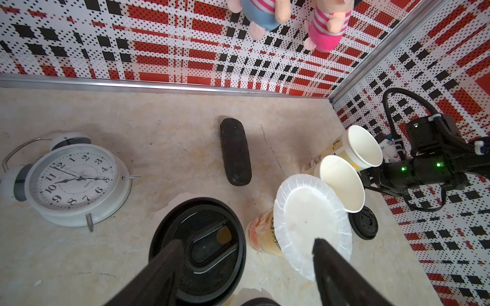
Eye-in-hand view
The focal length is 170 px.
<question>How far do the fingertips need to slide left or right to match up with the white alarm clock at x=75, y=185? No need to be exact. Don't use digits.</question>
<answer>Two hundred forty-nine millimetres to the left</answer>
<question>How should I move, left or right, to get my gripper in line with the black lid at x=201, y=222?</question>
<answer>Left</answer>
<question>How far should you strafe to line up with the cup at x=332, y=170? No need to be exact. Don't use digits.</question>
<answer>One hundred fifty-eight millimetres to the right</answer>
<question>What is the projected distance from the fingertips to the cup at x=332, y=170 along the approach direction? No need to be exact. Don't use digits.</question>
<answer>Two hundred eight millimetres</answer>
